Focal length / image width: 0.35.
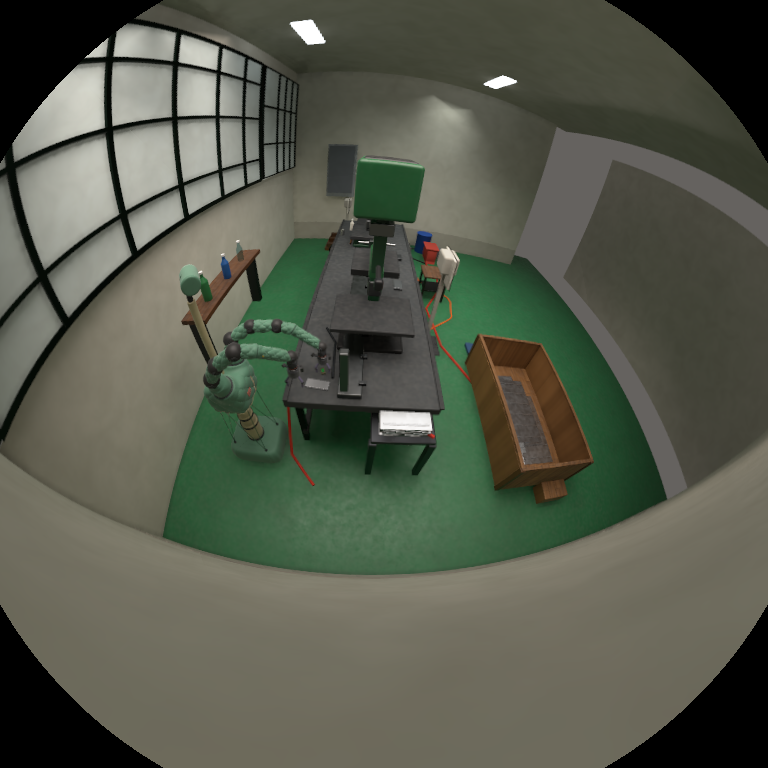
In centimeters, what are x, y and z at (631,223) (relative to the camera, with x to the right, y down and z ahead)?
(609.8, -395.5, 365.2)

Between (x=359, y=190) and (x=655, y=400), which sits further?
(x=655, y=400)

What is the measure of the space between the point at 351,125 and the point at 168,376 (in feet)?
18.930

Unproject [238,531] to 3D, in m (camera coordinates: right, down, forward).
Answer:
(-1.309, 1.327, 1.898)

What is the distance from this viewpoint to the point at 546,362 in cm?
302.9

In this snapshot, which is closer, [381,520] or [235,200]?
[381,520]

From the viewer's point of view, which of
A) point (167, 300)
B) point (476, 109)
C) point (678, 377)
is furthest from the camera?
point (476, 109)

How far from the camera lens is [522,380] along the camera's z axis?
3380 millimetres

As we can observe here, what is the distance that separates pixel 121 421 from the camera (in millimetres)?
1348

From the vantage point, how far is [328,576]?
1.465m

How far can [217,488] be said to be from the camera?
82.85 inches

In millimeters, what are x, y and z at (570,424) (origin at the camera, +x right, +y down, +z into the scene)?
(2125, 462, 2505)

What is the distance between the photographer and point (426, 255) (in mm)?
5298

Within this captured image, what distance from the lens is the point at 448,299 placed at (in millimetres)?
4518

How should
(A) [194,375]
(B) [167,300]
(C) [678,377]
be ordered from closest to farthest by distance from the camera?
1. (B) [167,300]
2. (A) [194,375]
3. (C) [678,377]

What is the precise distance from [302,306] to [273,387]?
162.1 cm

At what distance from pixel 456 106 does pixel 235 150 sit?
4.587 m

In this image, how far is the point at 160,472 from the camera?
1813 millimetres

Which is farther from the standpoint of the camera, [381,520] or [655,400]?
[655,400]

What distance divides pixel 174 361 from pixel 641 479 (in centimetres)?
632.3

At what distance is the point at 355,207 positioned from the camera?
1382 mm

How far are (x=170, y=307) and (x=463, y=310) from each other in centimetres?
427.3

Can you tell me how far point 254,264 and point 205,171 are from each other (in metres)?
1.327
